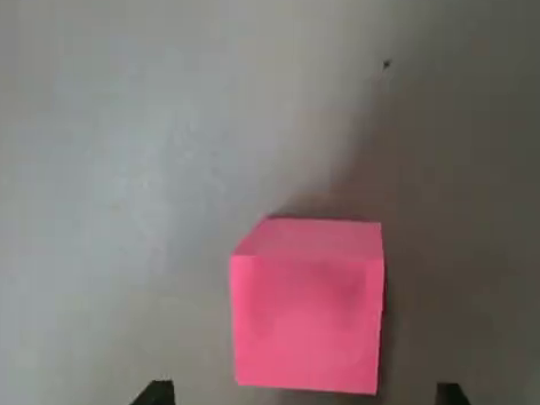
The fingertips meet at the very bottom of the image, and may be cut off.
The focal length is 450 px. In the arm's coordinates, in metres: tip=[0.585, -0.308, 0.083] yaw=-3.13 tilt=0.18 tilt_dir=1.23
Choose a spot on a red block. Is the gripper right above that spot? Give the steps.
Red block: at (308, 304)
Spot straight below the gripper: (315, 355)
Offset right in the picture ≈ -0.003 m
Offset up in the picture ≈ 0.021 m
Picture right, in the arm's axes = (cos(yaw), sin(yaw)) = (cos(-3.13), sin(-3.13)) = (-1.000, -0.012)
Picture up, in the arm's axes = (-sin(yaw), cos(yaw)) = (0.012, -1.000)
Move = offset right × picture right + offset up × picture up = -0.003 × (-1.000, -0.012) + 0.021 × (0.012, -1.000) = (0.003, -0.021) m
New position = tip + move = (0.585, -0.308) + (0.003, -0.021) = (0.588, -0.329) m
Length of the move = √(0.003² + (-0.021)²) = 0.021 m
Lined up (within 0.02 m)? 0.021 ≥ 0.02, so no
